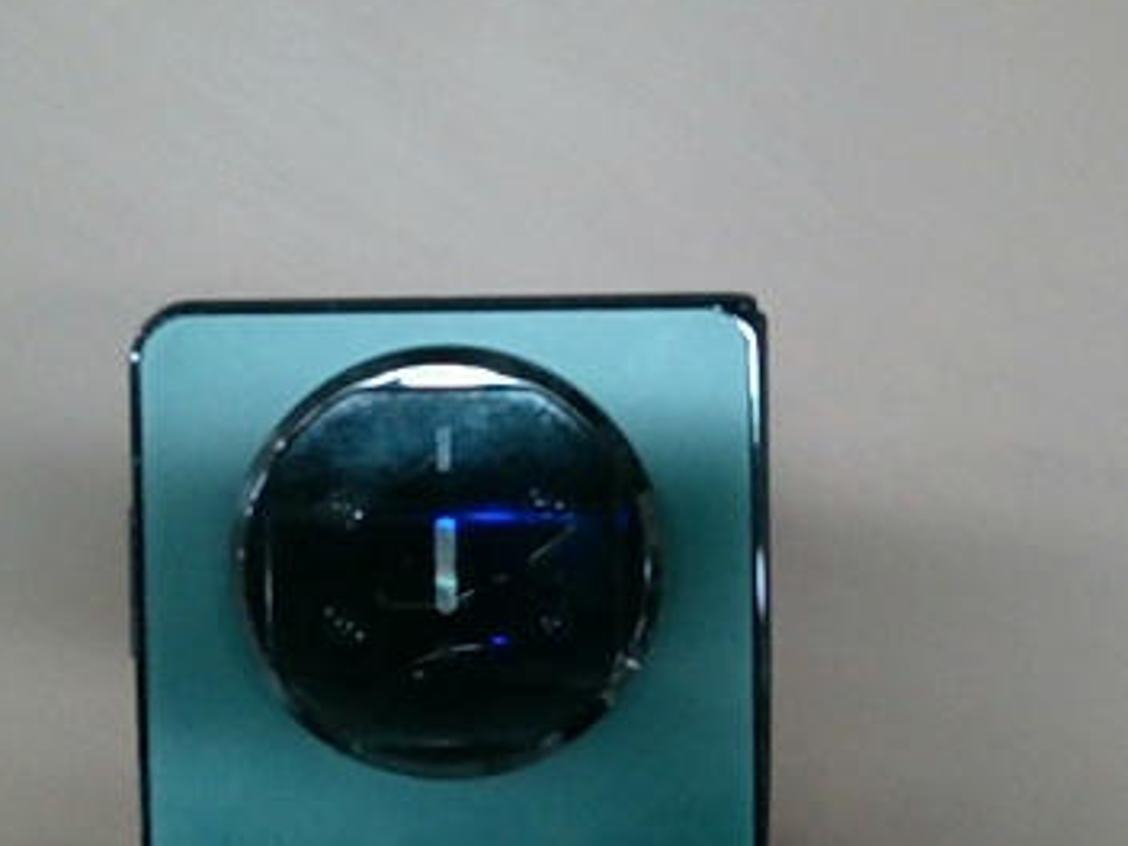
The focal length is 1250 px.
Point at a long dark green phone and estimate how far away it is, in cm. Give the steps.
Position in the image: (450, 539)
Endpoints: (145, 767), (761, 767)
Span in pixels = 761 − 145 = 616 px
Real span ≈ 6.6 cm
Depth = focal length × real span ÷ span in pixels = 1250 × 6.6 ÷ 616 = 13.4 cm
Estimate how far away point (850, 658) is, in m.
0.204
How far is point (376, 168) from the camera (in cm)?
19.1
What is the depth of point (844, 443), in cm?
19.9
